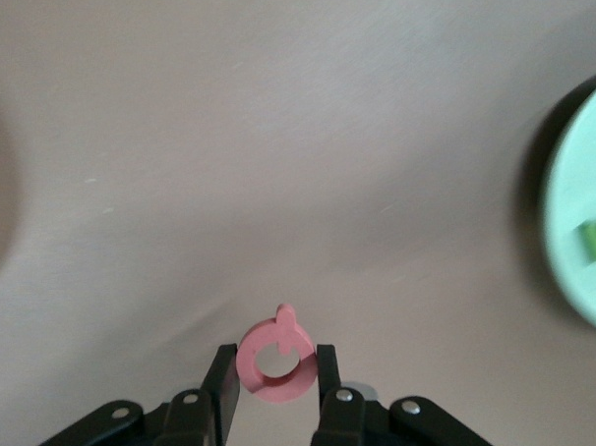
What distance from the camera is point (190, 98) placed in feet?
0.76

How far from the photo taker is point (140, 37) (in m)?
0.23

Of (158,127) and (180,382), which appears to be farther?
(180,382)

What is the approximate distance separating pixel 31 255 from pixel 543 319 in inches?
13.86

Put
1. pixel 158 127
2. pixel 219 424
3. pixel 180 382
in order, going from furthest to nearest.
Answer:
pixel 180 382, pixel 158 127, pixel 219 424

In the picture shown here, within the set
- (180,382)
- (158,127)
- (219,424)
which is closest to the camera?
(219,424)

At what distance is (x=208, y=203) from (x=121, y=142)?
6.4 centimetres

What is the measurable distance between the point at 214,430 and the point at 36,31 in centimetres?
23.7

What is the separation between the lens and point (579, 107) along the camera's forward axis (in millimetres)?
256

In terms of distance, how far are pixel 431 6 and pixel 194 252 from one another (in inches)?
8.55

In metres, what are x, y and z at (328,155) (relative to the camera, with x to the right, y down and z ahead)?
(0.020, -0.043, 0.245)

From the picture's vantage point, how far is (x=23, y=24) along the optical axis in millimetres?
218

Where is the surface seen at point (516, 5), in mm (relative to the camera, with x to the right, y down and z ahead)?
(141, -141, 244)

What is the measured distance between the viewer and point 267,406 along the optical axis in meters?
0.27

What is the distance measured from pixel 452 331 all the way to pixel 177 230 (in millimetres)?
204

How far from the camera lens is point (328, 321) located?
0.26 meters

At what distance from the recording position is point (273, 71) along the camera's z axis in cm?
23.5

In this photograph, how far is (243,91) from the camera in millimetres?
235

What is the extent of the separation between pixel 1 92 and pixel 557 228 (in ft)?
1.17

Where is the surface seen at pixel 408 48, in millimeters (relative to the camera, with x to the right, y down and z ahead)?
(70, -111, 241)

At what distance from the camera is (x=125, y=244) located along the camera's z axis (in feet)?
0.79

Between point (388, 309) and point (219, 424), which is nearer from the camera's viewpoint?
point (219, 424)
